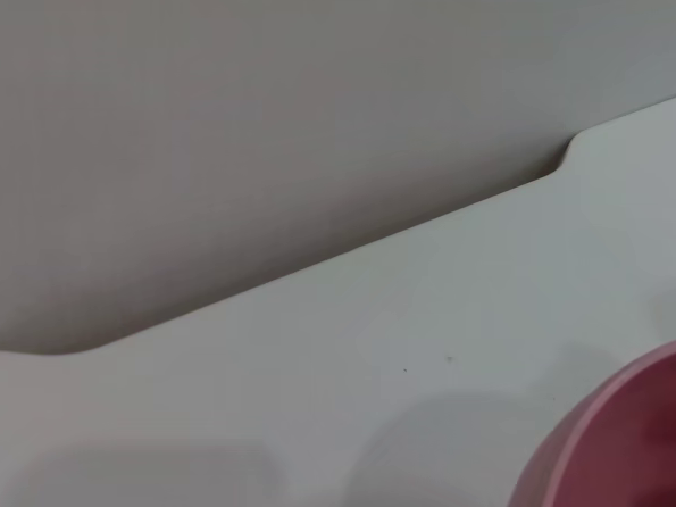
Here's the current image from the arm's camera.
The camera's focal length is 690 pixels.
Can you tell if the spot at pixel (444, 306) is more than 20 centimetres away from the camera? Yes or no?
yes
Say how far the spot at pixel (50, 206) is from the spot at pixel (210, 136). Give it in cm.
The Euclidean distance from the spot at pixel (50, 206) to the spot at pixel (210, 136) measures 7.0 centimetres.
Need the camera-distance difference: the spot at pixel (650, 46) minus the spot at pixel (210, 136). Give it in cm.
The range offset of the spot at pixel (650, 46) beyond the spot at pixel (210, 136) is 15.4 centimetres.
Give me the depth of the spot at pixel (6, 196). Give it in cm.
The distance from the camera to the spot at pixel (6, 196) is 26.1 centimetres.
Looking at this photo, what's the depth of the spot at pixel (670, 194) (cm)?
The spot at pixel (670, 194) is at a depth of 45.4 centimetres.
What's the range from the camera to the spot at pixel (50, 206) (cm)?
Relative to the camera, the spot at pixel (50, 206) sits at a depth of 27.6 centimetres.
How far is the spot at pixel (403, 355) from where the picture was taken (cm)?
Along the camera's viewing axis, the spot at pixel (403, 355) is 34.1 centimetres out.
how far is the spot at pixel (403, 355) from the spot at pixel (670, 194) in real life
Give it in cm.
As the crow flies, the spot at pixel (670, 194) to the spot at pixel (403, 355) is 23.2 centimetres.
